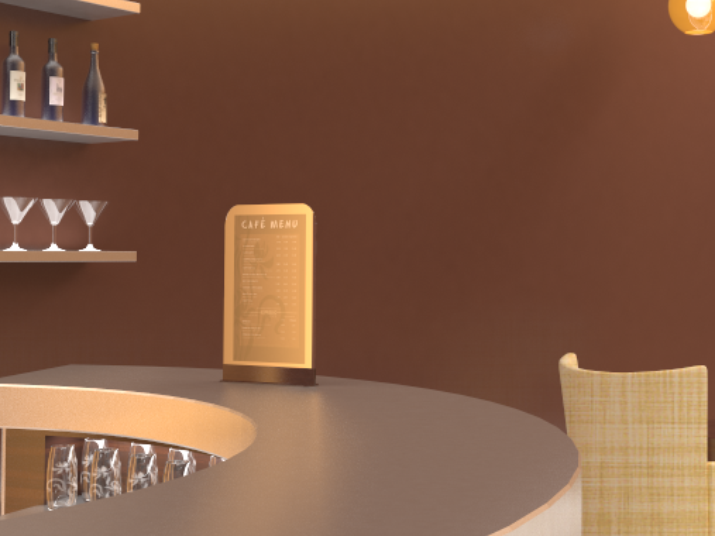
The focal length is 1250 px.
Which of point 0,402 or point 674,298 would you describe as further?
point 674,298

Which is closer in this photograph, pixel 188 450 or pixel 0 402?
pixel 188 450

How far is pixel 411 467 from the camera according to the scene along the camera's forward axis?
69.3 inches

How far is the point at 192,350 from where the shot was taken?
16.3ft

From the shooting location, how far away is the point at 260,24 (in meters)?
5.17

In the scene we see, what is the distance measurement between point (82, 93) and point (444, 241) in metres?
2.03

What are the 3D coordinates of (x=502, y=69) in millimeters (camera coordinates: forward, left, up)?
(6046, -709, 969)

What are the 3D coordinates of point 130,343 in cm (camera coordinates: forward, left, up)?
(474, 83, -28)

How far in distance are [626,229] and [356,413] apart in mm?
4395

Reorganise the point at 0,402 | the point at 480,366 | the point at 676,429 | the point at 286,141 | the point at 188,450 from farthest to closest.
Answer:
the point at 480,366
the point at 286,141
the point at 676,429
the point at 0,402
the point at 188,450

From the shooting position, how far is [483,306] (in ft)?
19.7

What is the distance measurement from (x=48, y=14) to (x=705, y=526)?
2901 millimetres

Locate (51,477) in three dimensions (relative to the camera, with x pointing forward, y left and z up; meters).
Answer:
(2.88, 0.67, -0.46)

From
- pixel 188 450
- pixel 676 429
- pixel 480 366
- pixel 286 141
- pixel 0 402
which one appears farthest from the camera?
pixel 480 366

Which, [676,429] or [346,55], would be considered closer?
[676,429]

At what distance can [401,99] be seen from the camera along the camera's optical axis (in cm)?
568

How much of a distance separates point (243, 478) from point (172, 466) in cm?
98

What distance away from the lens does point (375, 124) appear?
560 cm

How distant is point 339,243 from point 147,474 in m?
2.82

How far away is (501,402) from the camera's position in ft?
19.9

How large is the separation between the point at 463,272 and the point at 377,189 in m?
0.64

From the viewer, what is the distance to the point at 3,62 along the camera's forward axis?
4.15 meters

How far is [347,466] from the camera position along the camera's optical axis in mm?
1780
